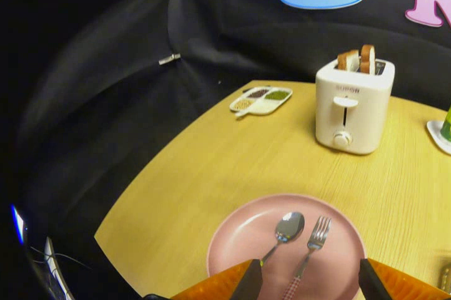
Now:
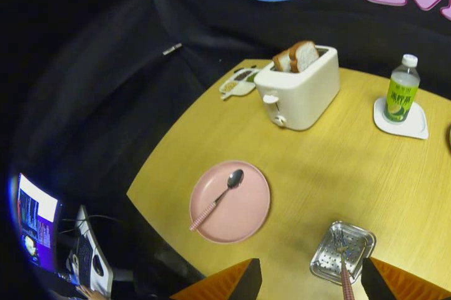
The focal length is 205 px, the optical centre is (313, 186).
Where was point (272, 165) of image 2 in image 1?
[339, 198]
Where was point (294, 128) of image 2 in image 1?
[355, 151]
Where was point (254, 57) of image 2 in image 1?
[264, 78]
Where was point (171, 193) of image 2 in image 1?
[166, 243]
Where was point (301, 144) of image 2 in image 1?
[369, 171]
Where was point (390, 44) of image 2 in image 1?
[421, 68]
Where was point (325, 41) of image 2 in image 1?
hidden
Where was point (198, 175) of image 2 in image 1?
[212, 216]
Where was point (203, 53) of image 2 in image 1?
[202, 71]
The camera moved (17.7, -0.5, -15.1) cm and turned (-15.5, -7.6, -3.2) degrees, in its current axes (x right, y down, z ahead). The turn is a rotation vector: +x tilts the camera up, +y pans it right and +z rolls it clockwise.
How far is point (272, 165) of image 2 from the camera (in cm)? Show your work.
Match in image 1: (339, 198)
Lens distortion: small
Corrected for the turn = (339, 198) rotated by (15.5, 7.6, 3.2) degrees = (369, 144)
Parallax in x = 369 − 272 = 97 px
Pixels from centre = 369 − 313 = 56 px
Depth = (focal length × move right − pixels from centre × move ahead) ÷ parallax = (205 × 17.7 − 56 × (-15.1)) ÷ 97 = (3628.5 − (-845.6)) ÷ 97 = 4474.1 ÷ 97 = 46.1 cm
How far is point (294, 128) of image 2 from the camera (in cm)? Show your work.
Match in image 1: (355, 151)
Lens distortion: too large to triangulate
Depth by eye ≈ 46.7 cm
